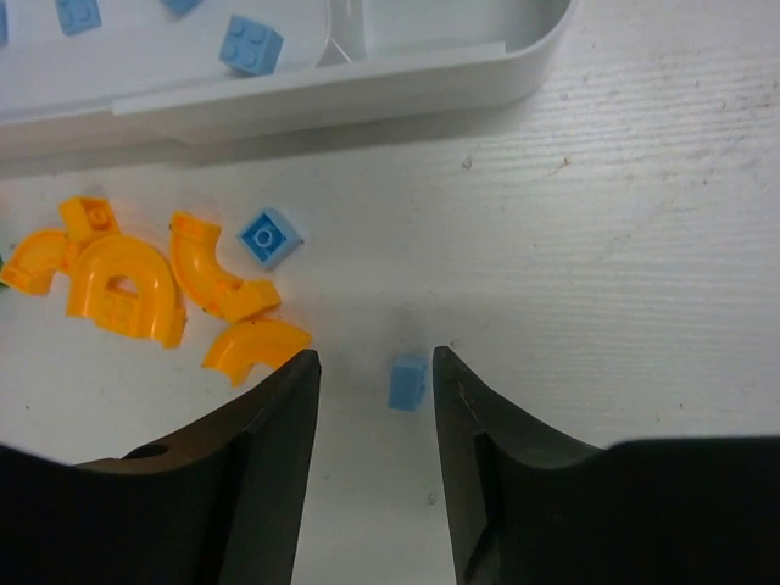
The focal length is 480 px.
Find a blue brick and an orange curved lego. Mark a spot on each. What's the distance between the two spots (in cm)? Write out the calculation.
Blue brick: pixel (252, 43), depth ≈ 16.2 cm
Orange curved lego: pixel (148, 311), depth ≈ 18.9 cm
Difference across the image ≈ 10.4 cm
Depth difference = 18.9 - 16.2 = 2.7 cm
Straight-line distance = sqrt(difference across the image^2 + depth difference^2) = sqrt(10.4^2 + 2.7^2) = 10.7 cm
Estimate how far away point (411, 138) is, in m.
0.17
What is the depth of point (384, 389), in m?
0.18
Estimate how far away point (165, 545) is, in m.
0.05
